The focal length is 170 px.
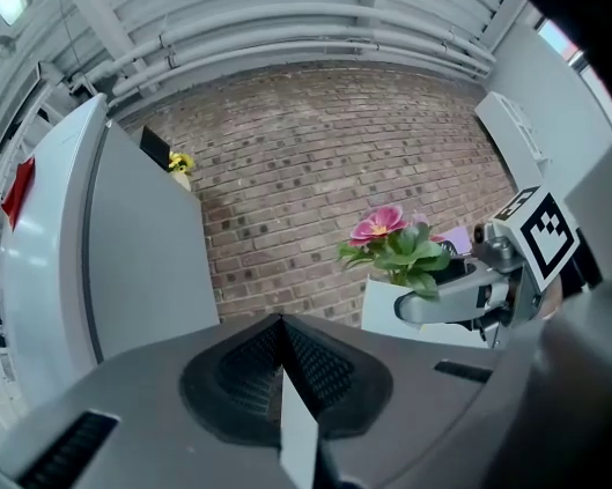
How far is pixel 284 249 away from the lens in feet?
2.399

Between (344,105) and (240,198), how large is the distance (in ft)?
2.809

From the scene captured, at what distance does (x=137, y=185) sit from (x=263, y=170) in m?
0.570

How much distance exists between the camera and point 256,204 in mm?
744

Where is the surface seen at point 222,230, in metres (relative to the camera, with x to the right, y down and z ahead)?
(-0.367, -0.058, 0.714)

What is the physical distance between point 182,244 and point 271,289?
0.388 meters

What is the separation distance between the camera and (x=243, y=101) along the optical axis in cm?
82.2

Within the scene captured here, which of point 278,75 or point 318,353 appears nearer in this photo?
point 318,353

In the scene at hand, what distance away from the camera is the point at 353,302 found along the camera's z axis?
734 mm

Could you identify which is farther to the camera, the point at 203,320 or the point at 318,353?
the point at 203,320

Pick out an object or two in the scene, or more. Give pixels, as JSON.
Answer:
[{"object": "flowers", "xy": [397, 246]}]

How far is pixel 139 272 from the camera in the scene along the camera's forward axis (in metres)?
0.263

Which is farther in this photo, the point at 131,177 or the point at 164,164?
the point at 164,164

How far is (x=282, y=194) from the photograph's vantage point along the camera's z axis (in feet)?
2.500

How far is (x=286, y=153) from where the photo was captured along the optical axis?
79.3cm

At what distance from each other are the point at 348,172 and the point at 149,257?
2.792ft

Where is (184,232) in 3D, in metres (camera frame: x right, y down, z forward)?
(-0.389, -0.031, 0.481)

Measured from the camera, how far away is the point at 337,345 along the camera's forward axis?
6.8cm
